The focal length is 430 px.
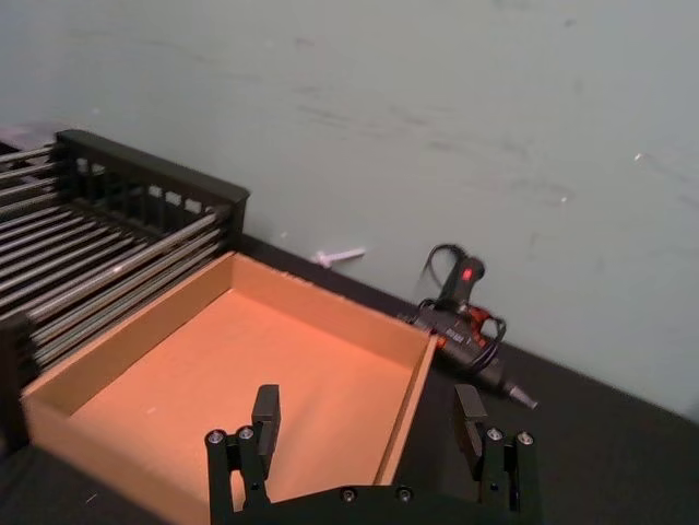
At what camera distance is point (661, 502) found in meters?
0.318

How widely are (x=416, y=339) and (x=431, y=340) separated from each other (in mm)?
15

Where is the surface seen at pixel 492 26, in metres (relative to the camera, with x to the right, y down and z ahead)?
(0.117, -0.202, 0.356)

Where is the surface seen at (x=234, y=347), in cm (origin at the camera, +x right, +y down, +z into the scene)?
(-9.6, 6.4, 35.1)

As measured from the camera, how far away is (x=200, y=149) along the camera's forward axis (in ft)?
1.675

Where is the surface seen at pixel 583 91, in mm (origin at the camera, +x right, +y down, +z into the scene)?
(190, -146, 349)

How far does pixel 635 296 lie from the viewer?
1.293 feet

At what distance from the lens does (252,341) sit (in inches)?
14.23

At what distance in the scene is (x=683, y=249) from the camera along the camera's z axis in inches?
14.39

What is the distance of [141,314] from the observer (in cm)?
30.1

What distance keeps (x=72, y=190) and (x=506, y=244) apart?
0.452 m

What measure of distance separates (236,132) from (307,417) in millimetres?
329

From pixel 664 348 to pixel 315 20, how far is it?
454 millimetres

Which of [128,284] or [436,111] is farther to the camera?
[436,111]

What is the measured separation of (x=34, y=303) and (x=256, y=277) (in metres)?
0.171

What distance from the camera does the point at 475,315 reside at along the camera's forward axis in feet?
1.265

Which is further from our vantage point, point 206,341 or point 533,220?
point 533,220

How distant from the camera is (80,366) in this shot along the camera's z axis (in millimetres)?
260

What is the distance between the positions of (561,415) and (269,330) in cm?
26.7

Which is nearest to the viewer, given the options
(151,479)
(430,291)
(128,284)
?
(151,479)

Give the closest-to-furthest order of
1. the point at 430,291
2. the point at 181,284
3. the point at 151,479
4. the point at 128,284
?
the point at 151,479 < the point at 128,284 < the point at 181,284 < the point at 430,291

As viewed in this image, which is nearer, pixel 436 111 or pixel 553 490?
pixel 553 490

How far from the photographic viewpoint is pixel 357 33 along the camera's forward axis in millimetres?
396
